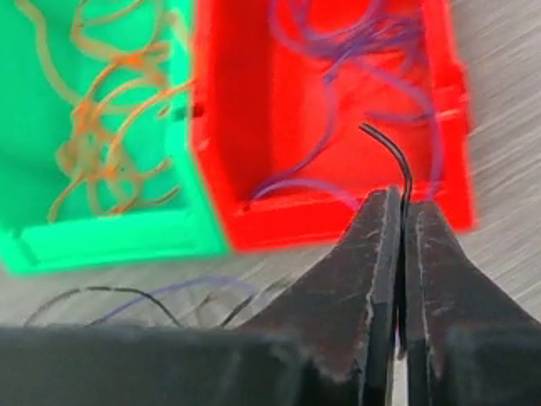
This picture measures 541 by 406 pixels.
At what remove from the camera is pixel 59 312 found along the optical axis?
16.93 inches

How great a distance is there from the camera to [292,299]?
0.095 metres

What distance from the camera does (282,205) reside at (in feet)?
1.139

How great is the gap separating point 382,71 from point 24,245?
0.673ft

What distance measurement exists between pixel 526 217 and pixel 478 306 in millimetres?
282

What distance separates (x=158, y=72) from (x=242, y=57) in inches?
3.08

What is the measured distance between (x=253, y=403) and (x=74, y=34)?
0.444 metres

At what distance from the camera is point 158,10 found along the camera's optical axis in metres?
0.444

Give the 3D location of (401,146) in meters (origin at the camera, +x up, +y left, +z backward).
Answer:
(0.029, -0.069, -0.377)

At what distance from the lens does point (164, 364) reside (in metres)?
0.036

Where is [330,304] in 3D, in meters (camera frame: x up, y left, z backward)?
(-0.012, -0.008, -0.091)

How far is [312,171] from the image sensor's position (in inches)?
15.48

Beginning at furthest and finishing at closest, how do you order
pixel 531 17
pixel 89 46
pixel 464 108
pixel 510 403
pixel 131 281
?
pixel 89 46 > pixel 131 281 > pixel 531 17 > pixel 464 108 > pixel 510 403

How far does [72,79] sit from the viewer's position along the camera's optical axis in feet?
1.470

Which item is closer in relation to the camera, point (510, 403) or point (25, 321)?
point (510, 403)

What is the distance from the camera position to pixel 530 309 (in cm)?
34.1

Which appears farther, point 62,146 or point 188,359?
point 62,146

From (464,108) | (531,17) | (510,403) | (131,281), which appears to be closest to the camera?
(510,403)

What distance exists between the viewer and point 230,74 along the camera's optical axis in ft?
1.184

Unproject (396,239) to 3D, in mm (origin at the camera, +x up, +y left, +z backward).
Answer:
(-6, -21, -118)

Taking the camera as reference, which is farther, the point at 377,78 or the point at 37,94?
the point at 37,94

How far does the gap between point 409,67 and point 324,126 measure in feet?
0.186

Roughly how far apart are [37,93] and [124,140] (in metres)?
0.052
